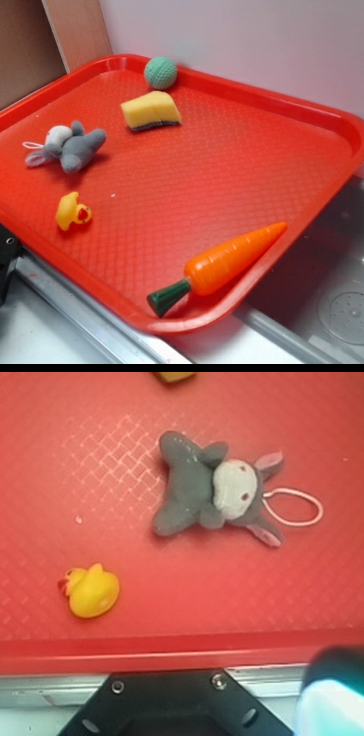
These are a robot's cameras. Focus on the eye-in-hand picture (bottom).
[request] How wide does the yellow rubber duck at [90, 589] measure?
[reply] Roughly 31 mm.
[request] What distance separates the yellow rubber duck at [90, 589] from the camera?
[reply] 263 mm or so.
